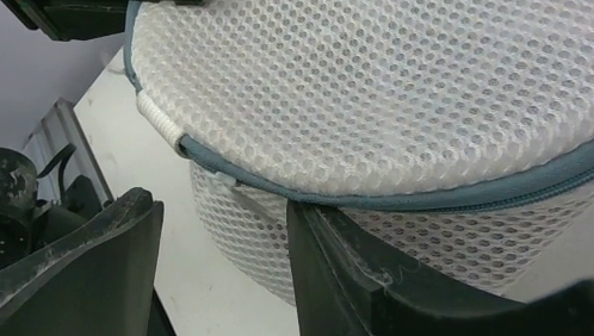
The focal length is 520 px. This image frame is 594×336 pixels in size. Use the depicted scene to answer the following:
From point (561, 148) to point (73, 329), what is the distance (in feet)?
0.38

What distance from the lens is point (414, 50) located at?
15.1 cm

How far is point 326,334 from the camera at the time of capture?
9.3 cm

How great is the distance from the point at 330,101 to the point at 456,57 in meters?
0.04

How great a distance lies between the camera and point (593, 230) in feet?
0.83

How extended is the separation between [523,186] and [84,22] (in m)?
0.17

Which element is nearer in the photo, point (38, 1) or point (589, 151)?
point (589, 151)

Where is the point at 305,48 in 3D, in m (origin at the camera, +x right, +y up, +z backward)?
(0.002, 0.037, -0.159)

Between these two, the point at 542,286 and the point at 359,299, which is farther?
the point at 542,286

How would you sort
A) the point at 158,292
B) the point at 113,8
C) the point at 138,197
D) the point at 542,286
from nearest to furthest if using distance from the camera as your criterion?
1. the point at 138,197
2. the point at 113,8
3. the point at 542,286
4. the point at 158,292

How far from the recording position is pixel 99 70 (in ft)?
2.27

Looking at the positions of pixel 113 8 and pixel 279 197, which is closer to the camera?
pixel 279 197

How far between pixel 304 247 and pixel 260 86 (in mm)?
55

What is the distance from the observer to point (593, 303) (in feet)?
0.12

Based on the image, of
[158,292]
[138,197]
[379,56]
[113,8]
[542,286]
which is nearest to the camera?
[138,197]

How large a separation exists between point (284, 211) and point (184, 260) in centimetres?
27.9

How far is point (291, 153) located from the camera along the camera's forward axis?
134 millimetres

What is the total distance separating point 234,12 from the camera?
0.542ft

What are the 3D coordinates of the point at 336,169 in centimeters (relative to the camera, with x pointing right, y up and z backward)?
(0.9, 0.0, -13.0)

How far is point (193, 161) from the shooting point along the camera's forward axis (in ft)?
0.47

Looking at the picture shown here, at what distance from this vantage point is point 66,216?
44.5 centimetres

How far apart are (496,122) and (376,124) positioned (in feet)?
0.10

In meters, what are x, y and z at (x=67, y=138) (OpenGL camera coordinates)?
(-0.286, 0.036, -0.615)
